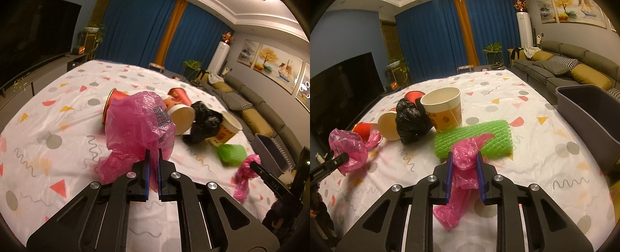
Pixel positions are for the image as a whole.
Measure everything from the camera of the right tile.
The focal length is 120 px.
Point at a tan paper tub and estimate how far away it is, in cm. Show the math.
Position in the image: (443, 110)
Endpoints: (427, 114), (460, 104)
Apparent size = √((460 − 427)² + (114 − 104)²) = 34 px
True size ≈ 5.8 cm
Distance = focal length × true size ÷ apparent size = 120 × 5.8 ÷ 34 = 20.5 cm
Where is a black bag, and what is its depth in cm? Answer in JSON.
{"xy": [412, 122], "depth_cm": 20.4}
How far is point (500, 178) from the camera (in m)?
0.076
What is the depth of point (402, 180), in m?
0.168
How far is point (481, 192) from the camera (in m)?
0.072
